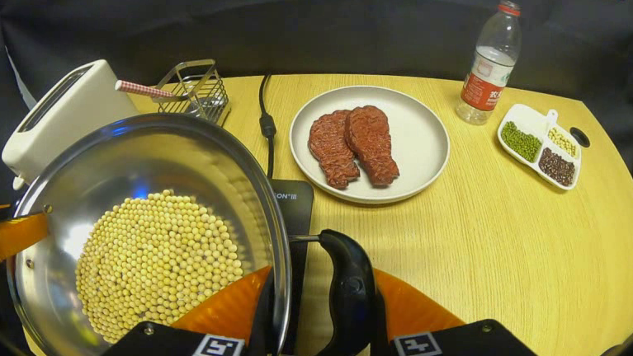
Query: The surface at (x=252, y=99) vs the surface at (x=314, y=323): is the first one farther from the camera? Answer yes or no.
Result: Yes.
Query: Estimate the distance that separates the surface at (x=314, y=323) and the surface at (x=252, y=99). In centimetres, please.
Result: 38.6 centimetres.
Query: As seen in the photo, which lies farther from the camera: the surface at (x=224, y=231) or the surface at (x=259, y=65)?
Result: The surface at (x=259, y=65).
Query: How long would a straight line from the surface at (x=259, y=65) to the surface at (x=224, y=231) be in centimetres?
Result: 38.8 centimetres.
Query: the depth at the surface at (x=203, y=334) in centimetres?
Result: 6.6 centimetres.
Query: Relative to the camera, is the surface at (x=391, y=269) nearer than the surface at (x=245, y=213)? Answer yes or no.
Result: No.
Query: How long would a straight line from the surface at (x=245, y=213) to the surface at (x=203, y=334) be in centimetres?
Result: 11.3 centimetres.
